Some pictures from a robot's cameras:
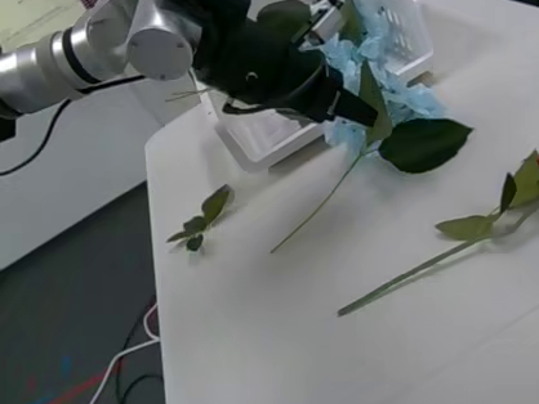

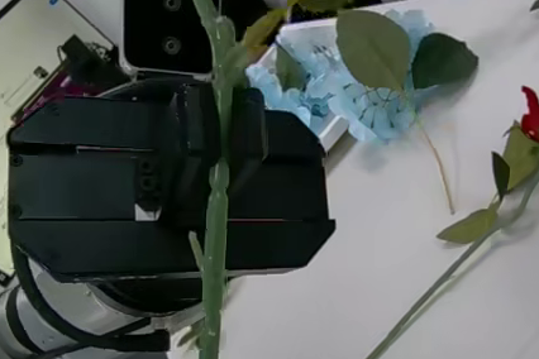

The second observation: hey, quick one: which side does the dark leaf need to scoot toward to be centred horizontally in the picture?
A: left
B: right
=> A
